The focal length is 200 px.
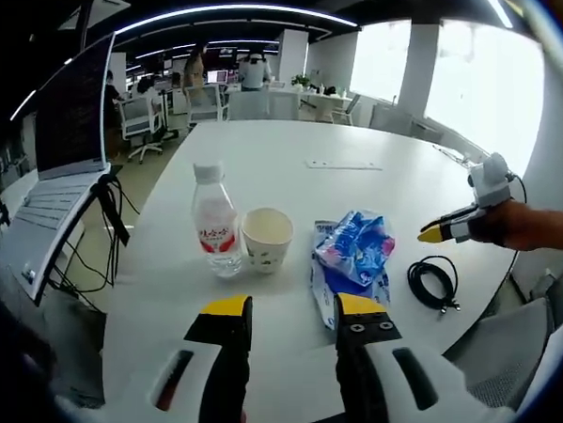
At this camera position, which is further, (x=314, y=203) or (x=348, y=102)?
(x=348, y=102)

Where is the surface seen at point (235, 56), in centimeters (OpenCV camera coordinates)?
(-81.1, -255.2, 249.3)

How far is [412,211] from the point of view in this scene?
453 mm

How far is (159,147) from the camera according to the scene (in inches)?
98.42

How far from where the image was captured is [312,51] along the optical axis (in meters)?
5.022

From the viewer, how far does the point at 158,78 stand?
227.0 cm

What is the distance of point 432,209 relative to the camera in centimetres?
47.2

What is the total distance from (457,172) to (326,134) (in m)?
0.836

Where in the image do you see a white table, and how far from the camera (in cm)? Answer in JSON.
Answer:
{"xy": [297, 183], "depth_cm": 50.8}

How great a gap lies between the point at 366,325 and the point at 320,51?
6846mm

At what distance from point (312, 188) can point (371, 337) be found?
445mm

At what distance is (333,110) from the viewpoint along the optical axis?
299.7cm

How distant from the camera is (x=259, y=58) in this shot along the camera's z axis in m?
2.109

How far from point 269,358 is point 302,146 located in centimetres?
69.7

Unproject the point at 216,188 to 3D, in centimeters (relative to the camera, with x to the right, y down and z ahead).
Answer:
(-6.8, -2.4, 19.9)

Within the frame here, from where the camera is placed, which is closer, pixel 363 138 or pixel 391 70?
pixel 363 138

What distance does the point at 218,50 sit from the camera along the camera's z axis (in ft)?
7.656

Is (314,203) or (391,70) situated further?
(391,70)
